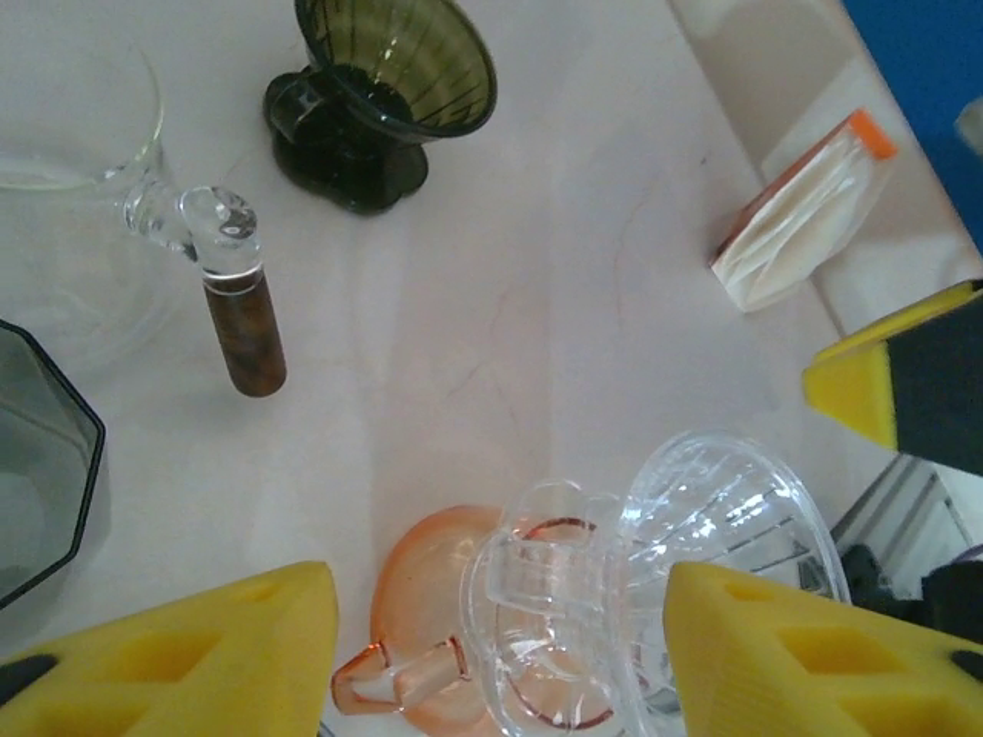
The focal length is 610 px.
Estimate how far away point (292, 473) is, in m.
0.275
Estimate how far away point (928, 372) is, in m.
0.182
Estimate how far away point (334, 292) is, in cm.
31.7
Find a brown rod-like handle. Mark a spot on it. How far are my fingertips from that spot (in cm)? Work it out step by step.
Where the fingertips would meet: pixel (502, 592), depth ~ 9.4 cm
Brown rod-like handle: pixel (240, 306), depth ~ 20.4 cm
Forward = object depth - fingertip depth = 20.4 - 9.4 = 11.0 cm
Right of the fingertips ~ -8.7 cm
Down from the fingertips ~ -5.6 cm
Distance = sqrt(forward**2 + right**2 + down**2) = sqrt(11.0**2 + (-8.7)**2 + (-5.6)**2) = 15.1 cm
